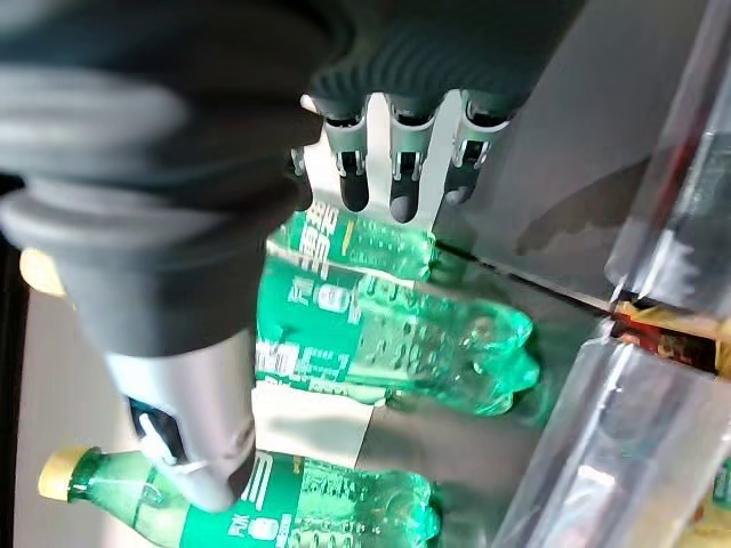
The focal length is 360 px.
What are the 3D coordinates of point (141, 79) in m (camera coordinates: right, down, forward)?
(-0.024, -0.024, 0.041)

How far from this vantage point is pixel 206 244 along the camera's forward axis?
0.054 meters

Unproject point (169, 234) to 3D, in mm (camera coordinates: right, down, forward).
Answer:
(-25, -8, 51)

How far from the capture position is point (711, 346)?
0.123 metres

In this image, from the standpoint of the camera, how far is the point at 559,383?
16.3cm

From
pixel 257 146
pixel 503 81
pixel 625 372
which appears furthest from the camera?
pixel 625 372

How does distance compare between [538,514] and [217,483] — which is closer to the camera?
[217,483]

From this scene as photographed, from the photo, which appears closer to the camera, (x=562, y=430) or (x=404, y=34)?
(x=404, y=34)

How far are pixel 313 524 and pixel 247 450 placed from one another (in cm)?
10.8

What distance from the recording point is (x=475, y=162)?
0.151m

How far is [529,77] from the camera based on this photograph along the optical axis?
0.280 feet

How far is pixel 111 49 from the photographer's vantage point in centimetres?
3.9

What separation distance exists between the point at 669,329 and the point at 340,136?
0.469 feet

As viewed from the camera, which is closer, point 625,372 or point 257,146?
point 257,146

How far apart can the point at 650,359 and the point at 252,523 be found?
0.171 meters

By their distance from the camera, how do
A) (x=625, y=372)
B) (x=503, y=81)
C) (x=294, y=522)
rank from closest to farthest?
(x=503, y=81), (x=625, y=372), (x=294, y=522)

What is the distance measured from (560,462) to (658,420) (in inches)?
1.47

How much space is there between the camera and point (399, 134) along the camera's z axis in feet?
0.482

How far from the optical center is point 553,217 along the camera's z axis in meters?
0.204

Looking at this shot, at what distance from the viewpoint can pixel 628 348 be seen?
0.123 meters

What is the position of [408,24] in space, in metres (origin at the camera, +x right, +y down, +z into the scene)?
(0.011, -0.047, 0.064)

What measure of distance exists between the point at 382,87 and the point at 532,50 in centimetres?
3.2

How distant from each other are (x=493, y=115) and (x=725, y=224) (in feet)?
0.290
